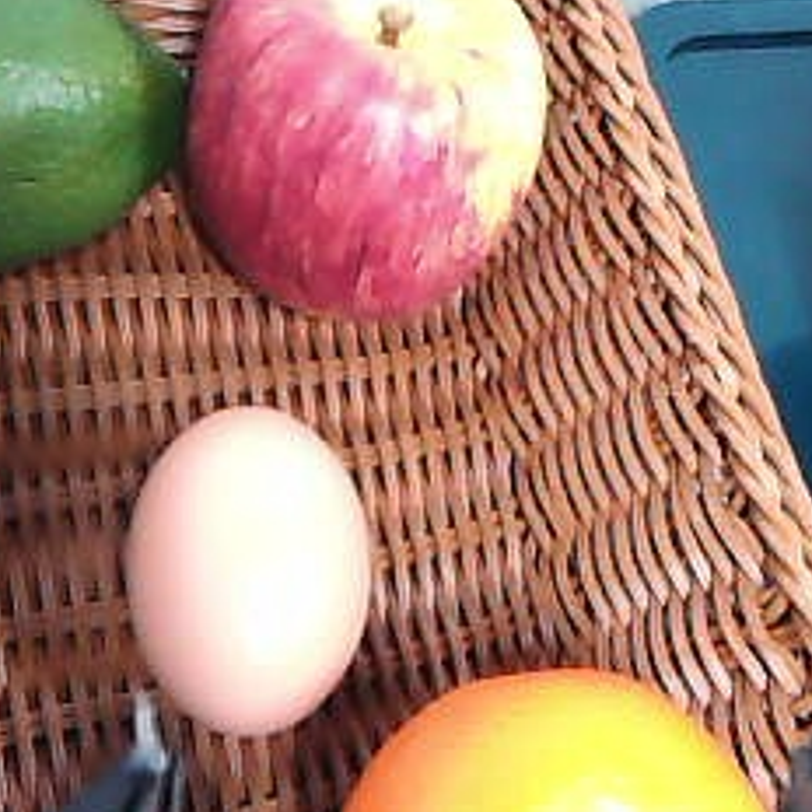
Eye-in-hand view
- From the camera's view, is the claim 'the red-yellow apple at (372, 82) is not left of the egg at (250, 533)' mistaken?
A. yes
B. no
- B. no
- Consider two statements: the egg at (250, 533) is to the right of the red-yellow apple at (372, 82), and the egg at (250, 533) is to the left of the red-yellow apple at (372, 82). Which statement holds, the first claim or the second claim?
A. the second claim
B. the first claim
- A. the second claim
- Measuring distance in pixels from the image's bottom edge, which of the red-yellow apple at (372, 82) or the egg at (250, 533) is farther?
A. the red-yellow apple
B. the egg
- A. the red-yellow apple
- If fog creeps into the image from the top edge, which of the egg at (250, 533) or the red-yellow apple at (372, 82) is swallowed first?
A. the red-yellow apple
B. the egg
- A. the red-yellow apple
